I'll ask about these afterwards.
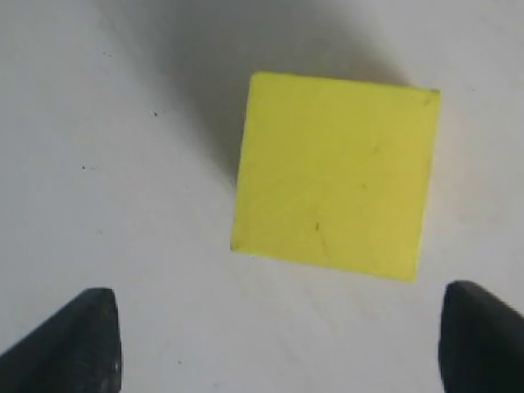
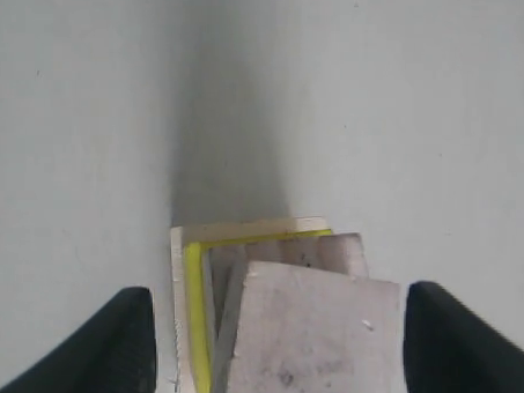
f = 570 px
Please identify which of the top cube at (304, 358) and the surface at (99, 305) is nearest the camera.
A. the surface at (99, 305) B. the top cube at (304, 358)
B
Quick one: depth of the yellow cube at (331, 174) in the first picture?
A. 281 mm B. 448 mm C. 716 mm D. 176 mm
D
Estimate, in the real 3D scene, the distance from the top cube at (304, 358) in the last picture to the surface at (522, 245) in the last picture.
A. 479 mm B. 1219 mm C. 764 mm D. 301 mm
D
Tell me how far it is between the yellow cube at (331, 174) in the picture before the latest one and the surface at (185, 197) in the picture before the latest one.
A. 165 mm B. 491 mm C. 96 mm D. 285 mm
C
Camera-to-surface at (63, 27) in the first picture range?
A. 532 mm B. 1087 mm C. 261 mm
C
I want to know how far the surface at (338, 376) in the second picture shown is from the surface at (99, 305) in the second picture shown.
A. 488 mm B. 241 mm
B
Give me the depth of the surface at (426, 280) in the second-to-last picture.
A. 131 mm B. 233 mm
B
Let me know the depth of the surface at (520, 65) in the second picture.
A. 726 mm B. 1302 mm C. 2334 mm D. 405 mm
D
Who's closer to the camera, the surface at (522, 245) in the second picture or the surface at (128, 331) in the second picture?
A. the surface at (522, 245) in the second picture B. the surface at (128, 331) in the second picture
B
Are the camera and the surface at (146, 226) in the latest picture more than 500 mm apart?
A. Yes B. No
B
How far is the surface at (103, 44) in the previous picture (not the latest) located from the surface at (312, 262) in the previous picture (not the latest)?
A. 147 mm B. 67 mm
A
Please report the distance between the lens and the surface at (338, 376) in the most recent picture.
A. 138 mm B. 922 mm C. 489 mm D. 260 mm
A
